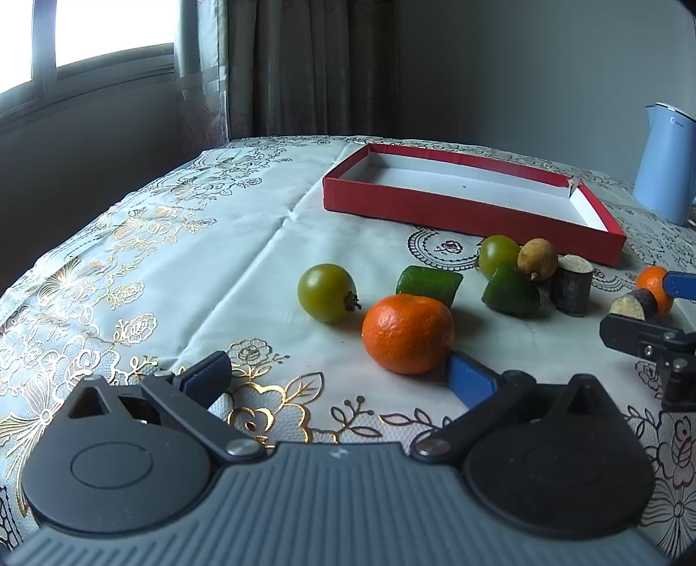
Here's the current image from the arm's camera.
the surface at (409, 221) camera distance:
29.2 cm
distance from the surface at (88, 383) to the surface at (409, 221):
27.4 cm
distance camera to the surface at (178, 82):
64.7 cm
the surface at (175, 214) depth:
32.7 cm
